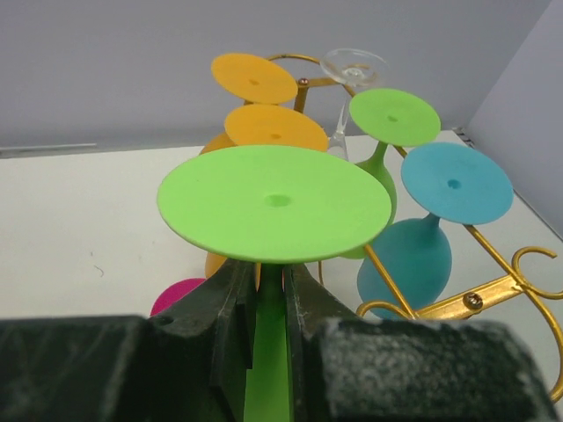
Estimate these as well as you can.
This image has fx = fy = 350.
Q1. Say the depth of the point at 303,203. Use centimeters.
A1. 11.1cm

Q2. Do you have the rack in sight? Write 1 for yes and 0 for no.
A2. 1

